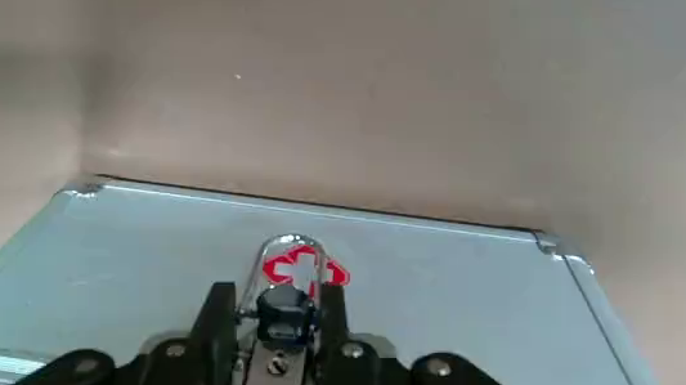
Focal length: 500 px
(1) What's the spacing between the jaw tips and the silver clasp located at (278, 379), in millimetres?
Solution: around 25 millimetres
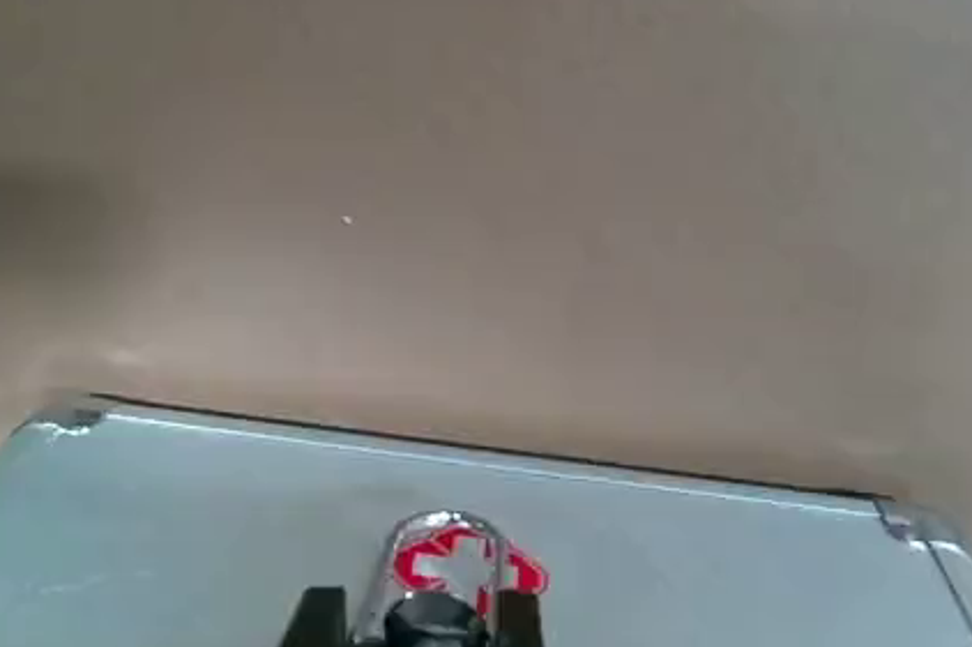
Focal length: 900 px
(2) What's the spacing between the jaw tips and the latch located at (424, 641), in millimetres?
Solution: around 13 millimetres
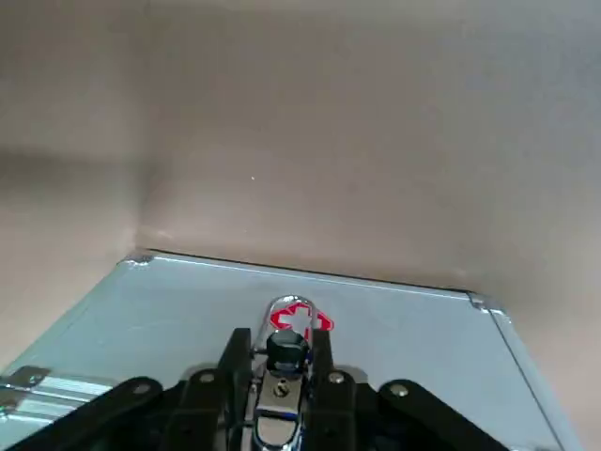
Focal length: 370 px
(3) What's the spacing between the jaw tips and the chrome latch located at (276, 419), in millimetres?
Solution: around 32 millimetres
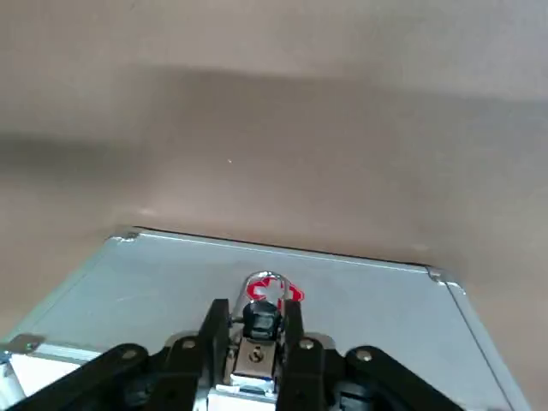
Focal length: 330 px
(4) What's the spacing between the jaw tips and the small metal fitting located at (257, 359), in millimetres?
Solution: around 23 millimetres
